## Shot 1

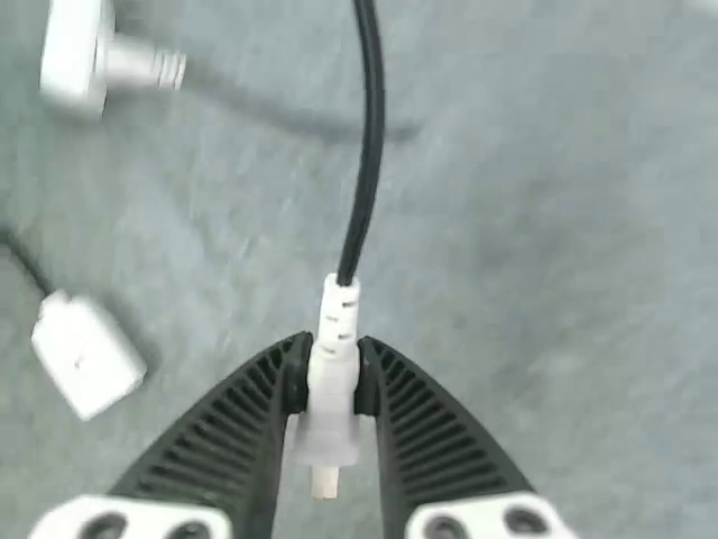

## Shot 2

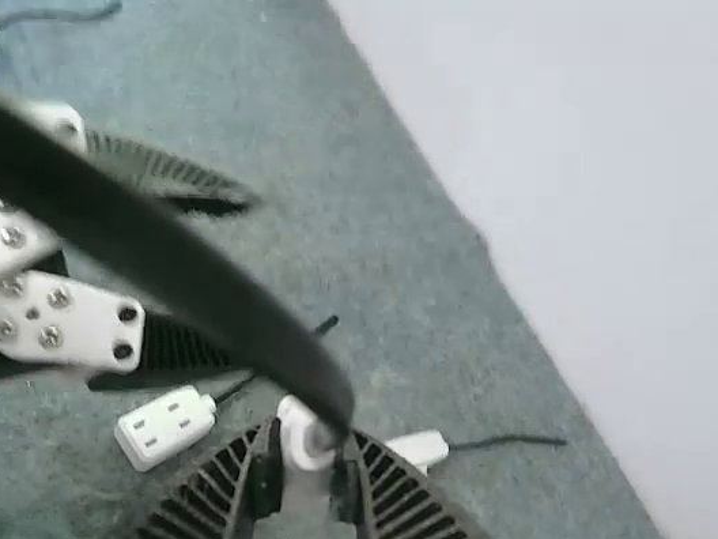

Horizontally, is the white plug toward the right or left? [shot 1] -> Left.
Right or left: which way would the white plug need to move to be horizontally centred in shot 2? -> Right.
